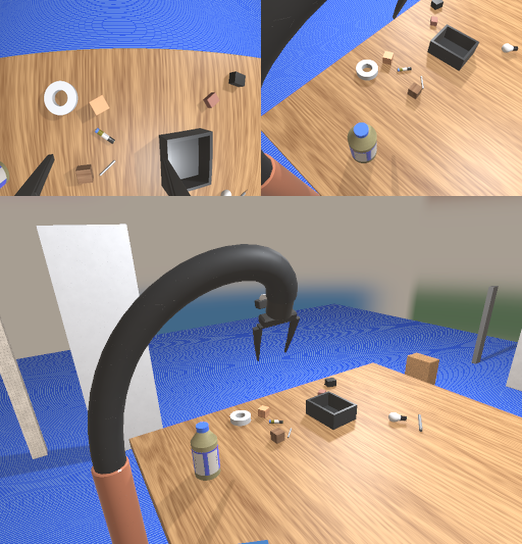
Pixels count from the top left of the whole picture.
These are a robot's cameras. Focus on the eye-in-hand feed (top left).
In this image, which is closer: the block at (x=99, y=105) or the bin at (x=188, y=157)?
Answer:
The block
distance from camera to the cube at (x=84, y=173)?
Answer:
Approx. 0.310 meters
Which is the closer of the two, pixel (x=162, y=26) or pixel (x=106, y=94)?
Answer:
Pixel (x=106, y=94)
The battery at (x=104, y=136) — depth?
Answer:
Approx. 0.336 meters
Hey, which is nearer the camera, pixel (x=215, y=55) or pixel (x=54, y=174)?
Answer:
Pixel (x=54, y=174)
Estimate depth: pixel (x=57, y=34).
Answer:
Approx. 1.166 meters
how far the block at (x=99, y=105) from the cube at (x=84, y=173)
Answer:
Approx. 0.138 meters
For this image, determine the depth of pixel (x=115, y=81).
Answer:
Approx. 0.352 meters
